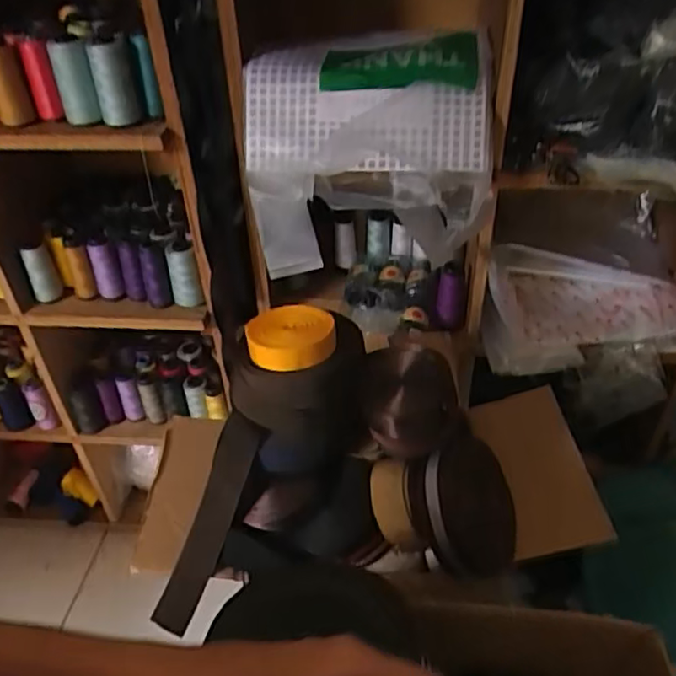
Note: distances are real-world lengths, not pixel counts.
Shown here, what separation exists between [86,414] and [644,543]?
1017 mm

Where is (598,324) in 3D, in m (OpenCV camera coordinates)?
(0.409, -0.020, 1.006)

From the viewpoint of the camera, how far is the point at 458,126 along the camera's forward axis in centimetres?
77.2

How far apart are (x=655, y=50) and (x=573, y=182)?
6.62 inches

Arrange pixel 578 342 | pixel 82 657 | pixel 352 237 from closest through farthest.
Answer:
1. pixel 82 657
2. pixel 578 342
3. pixel 352 237

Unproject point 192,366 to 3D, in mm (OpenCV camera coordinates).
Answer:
(-289, 56, 1276)

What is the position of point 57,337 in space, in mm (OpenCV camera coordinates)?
(-503, -1, 1150)

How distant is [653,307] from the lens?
3.254 feet

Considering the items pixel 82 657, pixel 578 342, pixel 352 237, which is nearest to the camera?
pixel 82 657

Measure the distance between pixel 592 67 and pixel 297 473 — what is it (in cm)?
59.3

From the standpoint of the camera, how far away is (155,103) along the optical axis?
34.62 inches

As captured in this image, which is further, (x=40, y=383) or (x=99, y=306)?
(x=40, y=383)

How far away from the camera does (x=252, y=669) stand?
26.3 cm

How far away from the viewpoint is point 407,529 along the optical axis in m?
0.655

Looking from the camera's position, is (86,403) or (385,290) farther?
(86,403)

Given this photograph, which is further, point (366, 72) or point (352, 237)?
point (352, 237)

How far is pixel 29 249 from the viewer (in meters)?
1.035

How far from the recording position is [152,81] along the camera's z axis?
0.844 m

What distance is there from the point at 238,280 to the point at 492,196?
45.8 cm

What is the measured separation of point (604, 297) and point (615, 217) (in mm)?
208

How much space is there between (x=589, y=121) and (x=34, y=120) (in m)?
0.726

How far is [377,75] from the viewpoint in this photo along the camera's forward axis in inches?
30.83

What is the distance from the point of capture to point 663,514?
3.315 feet
